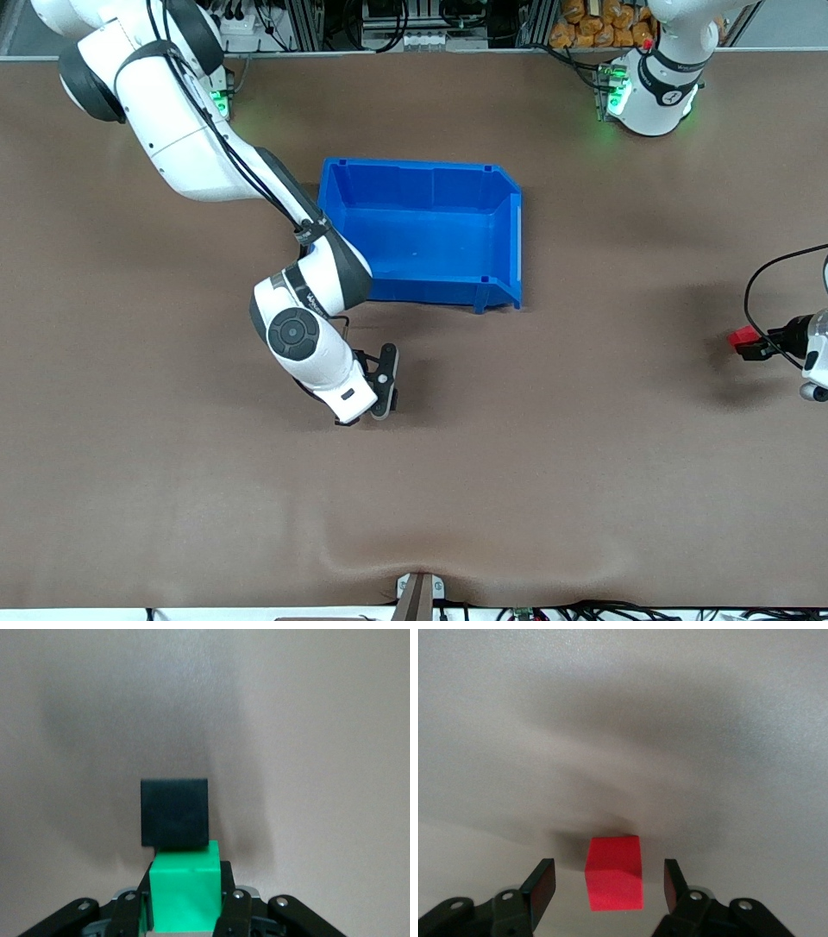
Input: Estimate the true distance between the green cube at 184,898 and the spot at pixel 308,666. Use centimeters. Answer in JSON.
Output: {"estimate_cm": 16.2}
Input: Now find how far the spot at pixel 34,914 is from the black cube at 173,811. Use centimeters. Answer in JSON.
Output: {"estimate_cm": 11.8}
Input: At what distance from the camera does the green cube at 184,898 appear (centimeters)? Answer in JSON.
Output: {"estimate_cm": 11.8}
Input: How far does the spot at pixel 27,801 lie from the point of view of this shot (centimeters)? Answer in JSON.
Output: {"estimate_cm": 15.6}
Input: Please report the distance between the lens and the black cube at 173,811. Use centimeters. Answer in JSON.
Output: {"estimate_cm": 12.2}
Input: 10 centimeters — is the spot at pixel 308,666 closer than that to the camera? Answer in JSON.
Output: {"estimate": false}
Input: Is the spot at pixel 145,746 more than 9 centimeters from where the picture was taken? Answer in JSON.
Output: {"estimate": true}
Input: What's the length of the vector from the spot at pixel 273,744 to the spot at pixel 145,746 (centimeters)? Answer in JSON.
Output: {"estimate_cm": 8.3}
